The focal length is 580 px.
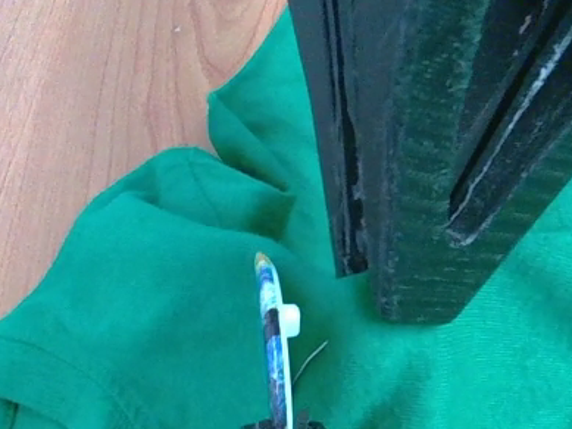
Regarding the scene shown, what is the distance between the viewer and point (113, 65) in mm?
260

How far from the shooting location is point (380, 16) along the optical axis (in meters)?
0.07

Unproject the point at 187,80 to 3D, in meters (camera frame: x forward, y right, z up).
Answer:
(0.244, -0.041, 0.056)

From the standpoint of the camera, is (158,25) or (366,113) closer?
(366,113)

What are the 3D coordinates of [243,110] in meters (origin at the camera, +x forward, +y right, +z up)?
(0.214, -0.016, 0.038)

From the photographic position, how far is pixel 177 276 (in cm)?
17.3

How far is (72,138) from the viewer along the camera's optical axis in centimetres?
24.0

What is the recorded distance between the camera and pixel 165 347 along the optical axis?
0.534 feet

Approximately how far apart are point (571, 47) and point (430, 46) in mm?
33

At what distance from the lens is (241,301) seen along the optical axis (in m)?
0.16

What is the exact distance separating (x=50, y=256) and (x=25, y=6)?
16.0 centimetres

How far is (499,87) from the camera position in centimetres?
9.0

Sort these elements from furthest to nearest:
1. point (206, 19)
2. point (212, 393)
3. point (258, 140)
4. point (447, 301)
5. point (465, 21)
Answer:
point (206, 19) > point (258, 140) > point (212, 393) > point (447, 301) > point (465, 21)

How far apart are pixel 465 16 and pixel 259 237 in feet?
0.40

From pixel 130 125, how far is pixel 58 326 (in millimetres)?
93

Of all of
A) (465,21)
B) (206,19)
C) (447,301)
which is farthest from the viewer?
(206,19)

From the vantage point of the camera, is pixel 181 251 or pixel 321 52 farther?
pixel 181 251

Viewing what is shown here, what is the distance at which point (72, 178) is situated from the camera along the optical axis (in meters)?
0.23

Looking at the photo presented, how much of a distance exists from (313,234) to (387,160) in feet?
0.36

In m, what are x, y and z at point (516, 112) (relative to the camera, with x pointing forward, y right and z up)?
(0.086, 0.034, 0.015)

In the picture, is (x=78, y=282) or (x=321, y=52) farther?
(x=78, y=282)

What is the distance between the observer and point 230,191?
0.19 meters
